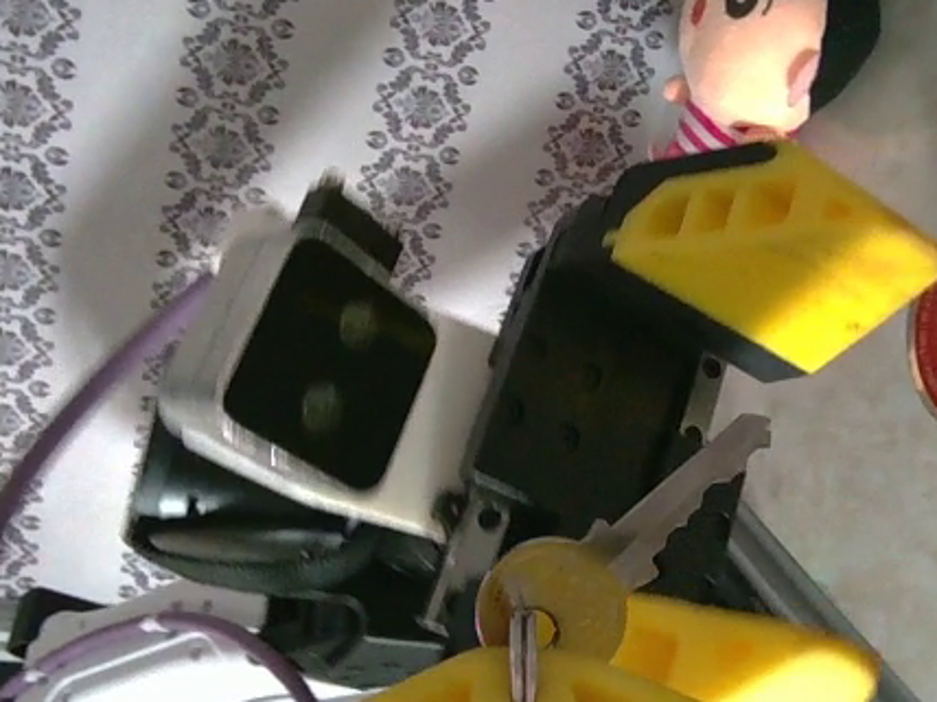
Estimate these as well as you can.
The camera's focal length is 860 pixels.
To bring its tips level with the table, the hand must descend 26.0 centimeters.
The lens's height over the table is 29.3 centimeters.
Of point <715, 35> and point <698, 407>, point <715, 35> is lower.
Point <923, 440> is 0.0 centimeters above the table.
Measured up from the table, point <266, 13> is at 32.1 centimeters.
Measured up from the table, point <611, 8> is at 8.0 centimeters.
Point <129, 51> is 40.5 centimeters above the table.
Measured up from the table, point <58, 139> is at 44.5 centimeters.
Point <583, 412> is 21.9 centimeters above the table.
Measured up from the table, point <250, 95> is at 32.3 centimeters.
